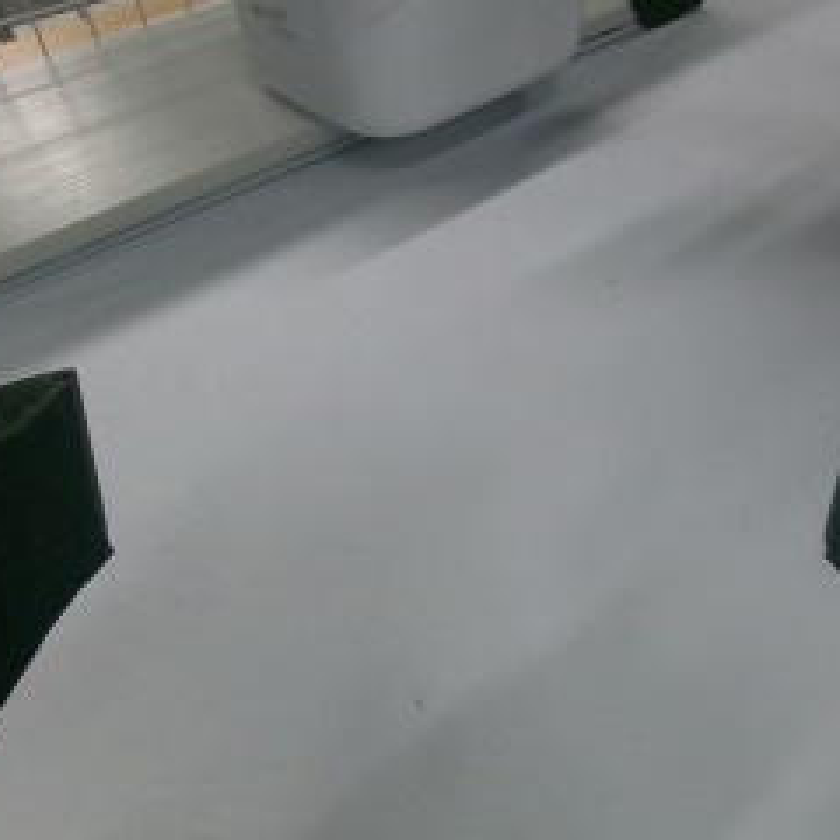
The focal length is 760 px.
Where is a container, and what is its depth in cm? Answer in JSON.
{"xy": [414, 61], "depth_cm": 26.0}
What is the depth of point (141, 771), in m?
0.15
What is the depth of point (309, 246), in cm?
26.6
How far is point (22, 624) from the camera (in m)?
0.08
